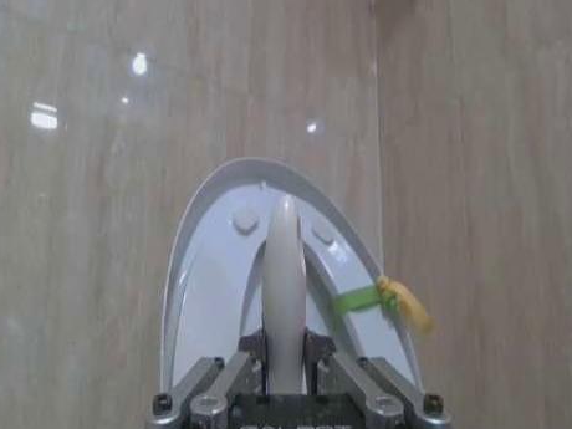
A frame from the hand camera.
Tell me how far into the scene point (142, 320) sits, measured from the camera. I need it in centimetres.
73.8 centimetres

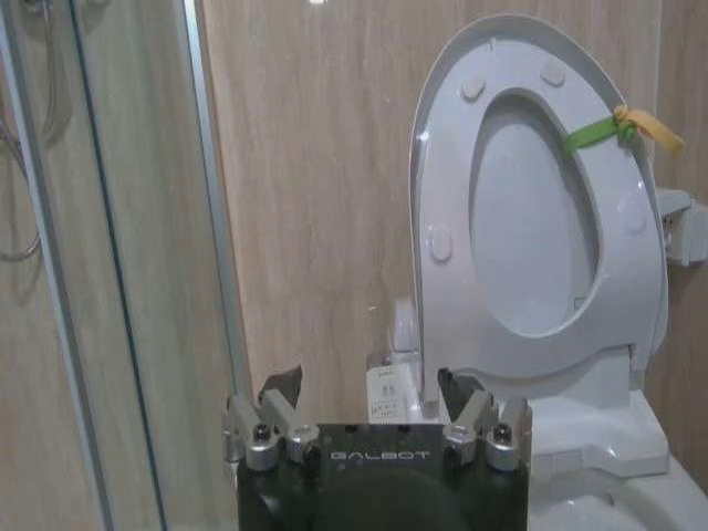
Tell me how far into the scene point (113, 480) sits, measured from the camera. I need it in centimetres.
56.7 centimetres

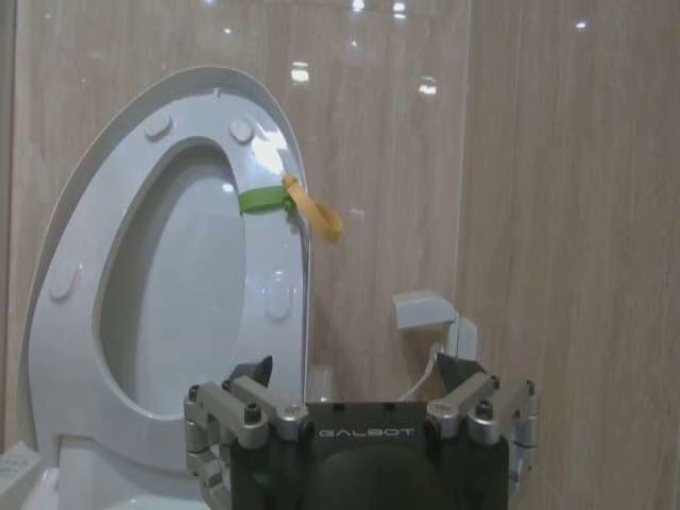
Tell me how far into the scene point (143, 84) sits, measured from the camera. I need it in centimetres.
80.7 centimetres

